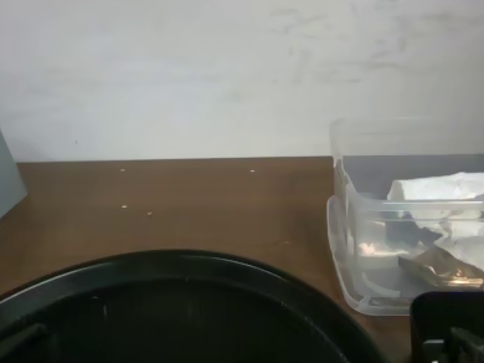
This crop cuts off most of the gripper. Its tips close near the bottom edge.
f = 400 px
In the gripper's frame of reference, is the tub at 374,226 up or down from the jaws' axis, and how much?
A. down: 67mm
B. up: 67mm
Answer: A.
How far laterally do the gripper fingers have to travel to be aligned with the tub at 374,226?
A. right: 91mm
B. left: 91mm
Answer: A.
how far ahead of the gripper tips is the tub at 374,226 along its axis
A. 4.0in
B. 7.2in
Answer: B.
